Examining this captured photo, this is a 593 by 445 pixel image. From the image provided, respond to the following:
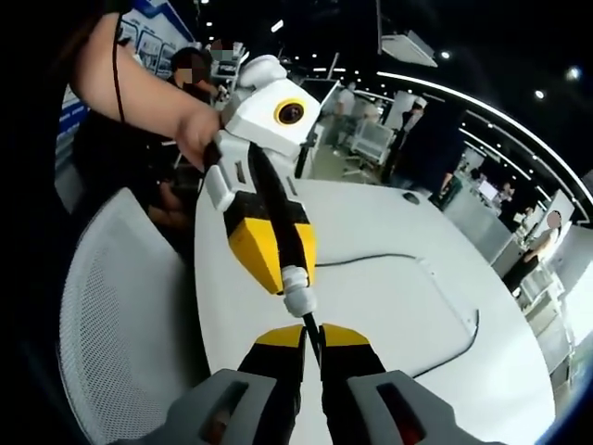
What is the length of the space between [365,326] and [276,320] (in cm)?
16.3

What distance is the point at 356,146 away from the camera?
8.898 feet

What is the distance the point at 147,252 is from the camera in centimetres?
26.2

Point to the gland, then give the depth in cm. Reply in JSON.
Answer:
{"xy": [298, 292], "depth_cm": 11.7}

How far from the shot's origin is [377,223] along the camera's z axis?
61.6 cm

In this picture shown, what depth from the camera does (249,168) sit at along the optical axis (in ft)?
0.479

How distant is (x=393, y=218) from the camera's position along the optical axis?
683 millimetres

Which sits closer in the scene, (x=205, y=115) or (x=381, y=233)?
(x=205, y=115)

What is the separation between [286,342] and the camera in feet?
0.268

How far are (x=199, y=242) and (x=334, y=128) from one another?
4.296 m

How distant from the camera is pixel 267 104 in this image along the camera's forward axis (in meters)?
0.133

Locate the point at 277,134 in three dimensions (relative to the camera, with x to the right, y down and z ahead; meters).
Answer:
(-0.025, -0.085, 0.159)

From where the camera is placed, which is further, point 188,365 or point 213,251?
point 213,251

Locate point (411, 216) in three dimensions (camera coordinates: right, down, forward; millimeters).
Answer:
(458, -60, 755)

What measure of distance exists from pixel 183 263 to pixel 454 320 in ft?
2.210

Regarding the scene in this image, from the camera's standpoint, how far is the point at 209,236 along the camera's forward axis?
384 mm

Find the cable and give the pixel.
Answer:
[309,325]

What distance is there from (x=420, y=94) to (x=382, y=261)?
531.9 cm

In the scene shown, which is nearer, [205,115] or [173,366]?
[205,115]
